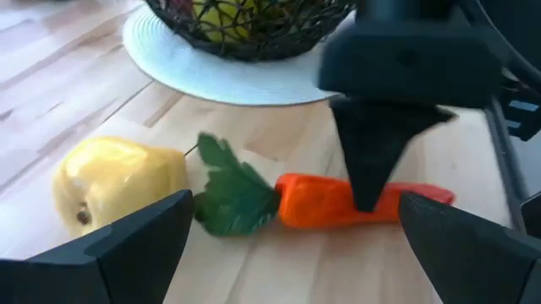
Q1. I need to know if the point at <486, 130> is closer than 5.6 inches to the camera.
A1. No

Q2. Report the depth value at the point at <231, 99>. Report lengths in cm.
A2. 31.5

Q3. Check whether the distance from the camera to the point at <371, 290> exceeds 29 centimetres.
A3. No

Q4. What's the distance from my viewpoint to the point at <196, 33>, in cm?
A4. 32.7

